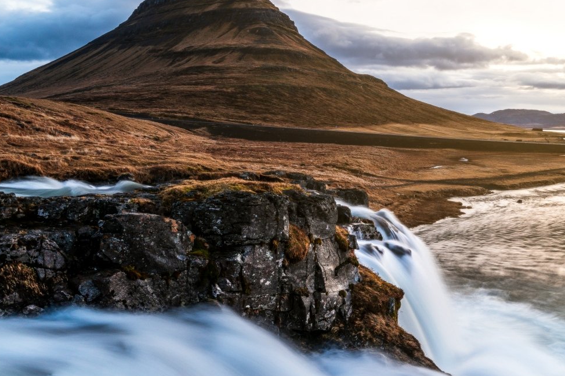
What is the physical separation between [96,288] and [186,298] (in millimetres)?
1945

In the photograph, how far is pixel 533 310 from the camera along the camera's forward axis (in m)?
18.2

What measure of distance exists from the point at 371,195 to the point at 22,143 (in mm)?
26339

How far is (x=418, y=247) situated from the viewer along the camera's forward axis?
2353 centimetres

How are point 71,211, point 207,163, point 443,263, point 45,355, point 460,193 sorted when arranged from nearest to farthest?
point 45,355, point 71,211, point 443,263, point 207,163, point 460,193

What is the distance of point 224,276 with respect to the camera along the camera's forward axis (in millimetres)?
11444

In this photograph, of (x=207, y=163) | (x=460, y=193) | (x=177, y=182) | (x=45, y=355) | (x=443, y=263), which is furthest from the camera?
(x=460, y=193)

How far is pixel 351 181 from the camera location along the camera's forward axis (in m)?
42.5

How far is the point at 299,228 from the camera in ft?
41.5

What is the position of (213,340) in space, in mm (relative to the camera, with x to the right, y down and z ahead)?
(-1509, 3261, 11007)

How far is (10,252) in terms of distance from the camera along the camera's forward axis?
10.1 m

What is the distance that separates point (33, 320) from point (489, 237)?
24.9 m

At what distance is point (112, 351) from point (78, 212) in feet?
11.5

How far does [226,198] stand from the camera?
11.7 m

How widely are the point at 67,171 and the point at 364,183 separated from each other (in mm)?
26359

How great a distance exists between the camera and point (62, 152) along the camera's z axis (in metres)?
31.8

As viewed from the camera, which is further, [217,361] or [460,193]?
[460,193]

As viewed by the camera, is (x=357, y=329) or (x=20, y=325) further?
(x=357, y=329)

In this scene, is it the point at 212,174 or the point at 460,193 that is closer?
the point at 212,174

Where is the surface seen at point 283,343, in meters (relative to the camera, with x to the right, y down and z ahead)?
(0.01, 3.55, 11.84)

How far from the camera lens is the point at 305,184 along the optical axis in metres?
20.6

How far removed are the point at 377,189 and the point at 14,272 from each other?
33986mm

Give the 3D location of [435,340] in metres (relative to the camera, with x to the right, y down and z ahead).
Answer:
(4.67, 4.56, 15.60)
